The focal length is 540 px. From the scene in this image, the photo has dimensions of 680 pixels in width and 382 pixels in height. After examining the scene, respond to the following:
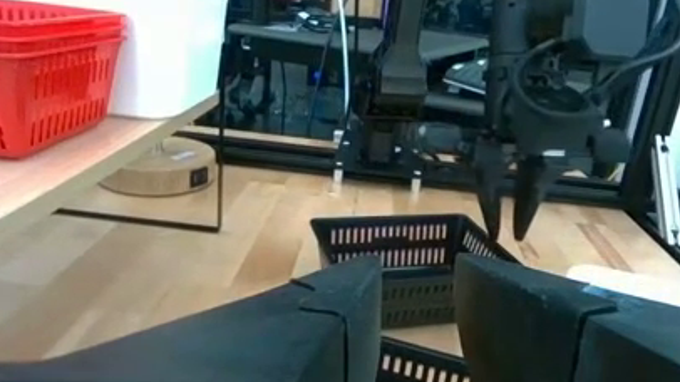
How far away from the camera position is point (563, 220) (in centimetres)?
76.0

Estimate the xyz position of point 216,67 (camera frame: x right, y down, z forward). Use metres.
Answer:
(-0.112, -0.112, 0.500)

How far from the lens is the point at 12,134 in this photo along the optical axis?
0.960 ft

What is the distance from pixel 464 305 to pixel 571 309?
0.106 ft

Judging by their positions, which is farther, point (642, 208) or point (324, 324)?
point (642, 208)

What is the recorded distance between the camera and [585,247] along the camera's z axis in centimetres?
67.4

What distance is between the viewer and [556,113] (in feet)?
1.321

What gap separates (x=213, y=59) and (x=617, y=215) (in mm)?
637

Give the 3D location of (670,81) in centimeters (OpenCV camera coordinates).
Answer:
(46.8, -15.5, 73.7)

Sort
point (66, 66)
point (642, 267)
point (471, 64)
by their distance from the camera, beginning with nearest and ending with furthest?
point (66, 66), point (642, 267), point (471, 64)

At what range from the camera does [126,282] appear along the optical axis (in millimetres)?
511

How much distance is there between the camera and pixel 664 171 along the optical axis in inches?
28.88

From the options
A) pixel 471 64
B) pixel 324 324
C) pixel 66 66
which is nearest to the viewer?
pixel 324 324

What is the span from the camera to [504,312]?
79mm

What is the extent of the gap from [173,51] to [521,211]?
30.9 centimetres

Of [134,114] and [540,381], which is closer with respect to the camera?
[540,381]

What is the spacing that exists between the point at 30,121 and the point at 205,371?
298 millimetres

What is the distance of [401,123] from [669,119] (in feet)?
1.285

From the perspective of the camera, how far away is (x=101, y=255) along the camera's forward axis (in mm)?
551

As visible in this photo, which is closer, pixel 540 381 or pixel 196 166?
pixel 540 381

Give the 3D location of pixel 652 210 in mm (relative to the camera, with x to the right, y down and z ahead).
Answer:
(469, 29, 785)

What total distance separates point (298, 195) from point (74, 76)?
1.475 ft

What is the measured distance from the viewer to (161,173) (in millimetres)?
673
